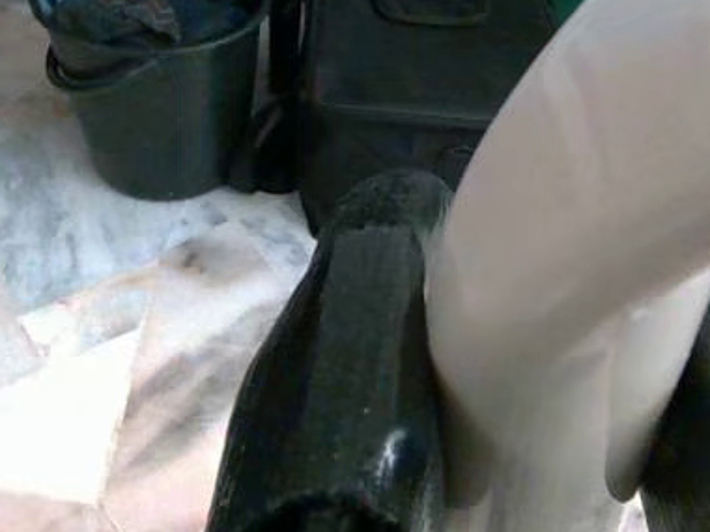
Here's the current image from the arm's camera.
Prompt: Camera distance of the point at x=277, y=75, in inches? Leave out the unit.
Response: 39.9

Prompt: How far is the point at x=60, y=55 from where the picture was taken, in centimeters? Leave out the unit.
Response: 87.5

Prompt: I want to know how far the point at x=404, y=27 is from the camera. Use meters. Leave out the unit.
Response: 0.968

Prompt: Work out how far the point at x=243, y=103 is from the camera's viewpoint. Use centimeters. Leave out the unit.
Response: 94.5

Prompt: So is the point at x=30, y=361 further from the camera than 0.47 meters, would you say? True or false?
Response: true

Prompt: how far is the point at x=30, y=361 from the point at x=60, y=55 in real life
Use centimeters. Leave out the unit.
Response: 34.8

